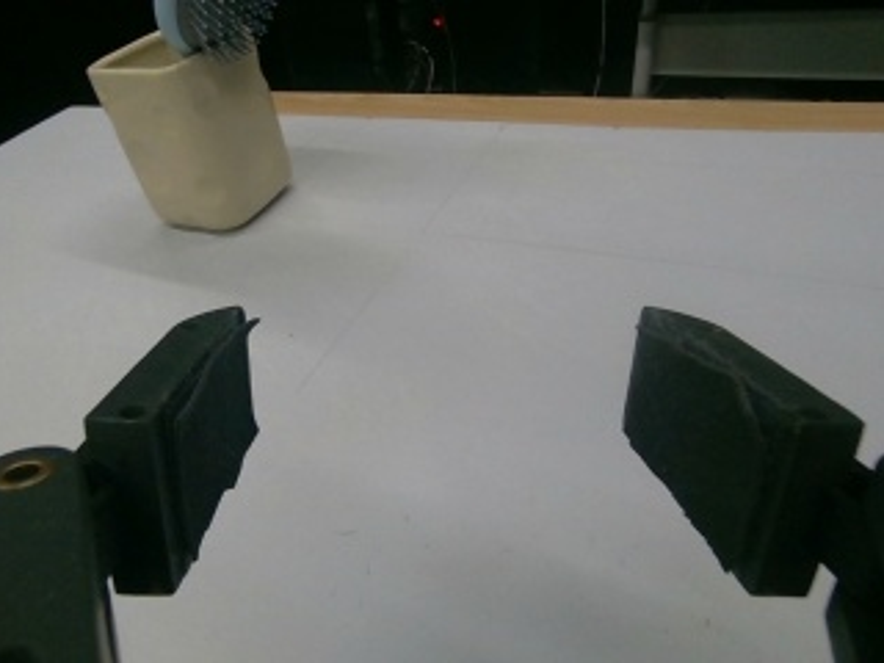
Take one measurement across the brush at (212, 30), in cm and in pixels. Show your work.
True size ≈ 5.6 cm
Edges: (161, 30), (263, 30)
Apparent size = 263 − 161 = 102 px
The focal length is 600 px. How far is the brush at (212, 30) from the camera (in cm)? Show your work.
Depth = focal length × true size ÷ apparent size = 600 × 5.6 ÷ 102 = 32.9 cm
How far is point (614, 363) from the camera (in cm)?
25.3
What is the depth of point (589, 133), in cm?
41.3
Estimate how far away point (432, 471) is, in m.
0.228
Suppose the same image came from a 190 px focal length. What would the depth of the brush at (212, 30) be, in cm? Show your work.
Depth = focal length × true size ÷ apparent size = 190 × 5.6 ÷ 102 = 10.4 cm
